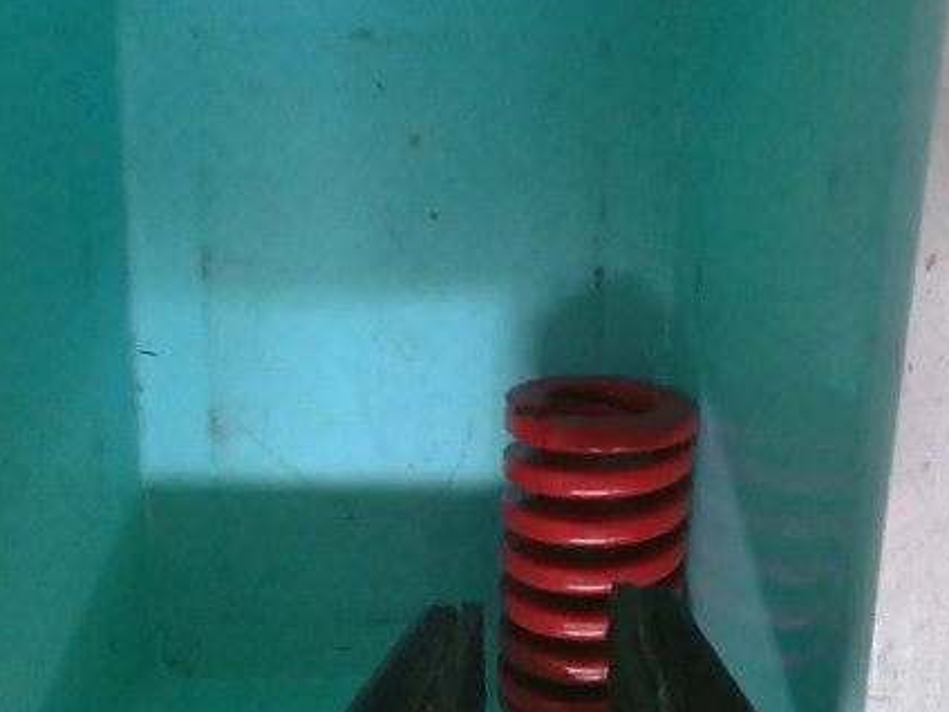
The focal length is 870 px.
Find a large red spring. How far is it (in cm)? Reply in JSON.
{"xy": [603, 451], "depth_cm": 12.1}
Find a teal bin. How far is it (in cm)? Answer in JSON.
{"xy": [258, 130], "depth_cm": 14.1}
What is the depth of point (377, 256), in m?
0.15
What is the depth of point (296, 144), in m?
0.14
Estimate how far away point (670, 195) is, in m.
0.15
